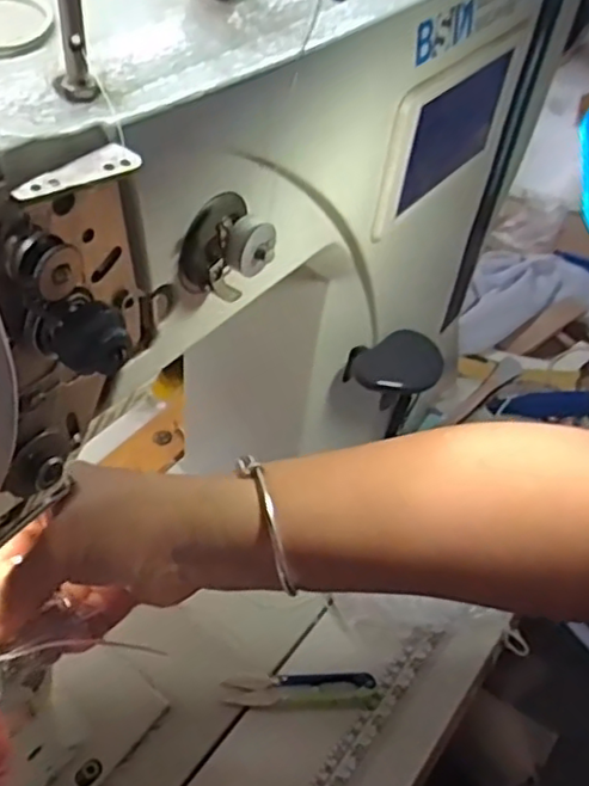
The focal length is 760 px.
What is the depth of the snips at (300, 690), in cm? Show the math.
Edges: (222, 690), (377, 690)
Real span ~ 10.6 cm
Apparent span = 377 - 222 = 155 px
Depth = focal length * real span / apparent span = 760 * 10.6 / 155 = 52.0 cm
